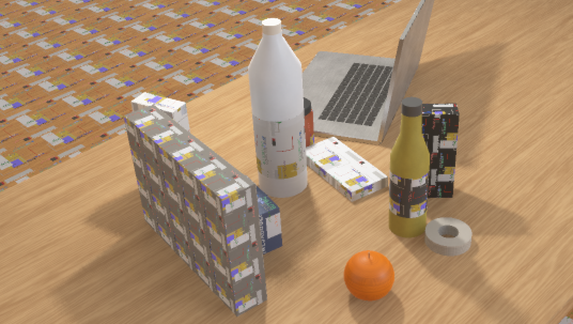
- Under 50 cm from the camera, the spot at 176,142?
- No.
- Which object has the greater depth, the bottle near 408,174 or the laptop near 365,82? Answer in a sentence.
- Looking at the bottle near 408,174 and the laptop near 365,82, the one further back is the laptop.
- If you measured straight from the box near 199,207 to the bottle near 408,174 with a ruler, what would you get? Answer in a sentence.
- The estimated distance from the bottle near 408,174 to the box near 199,207 is 32.1 cm.
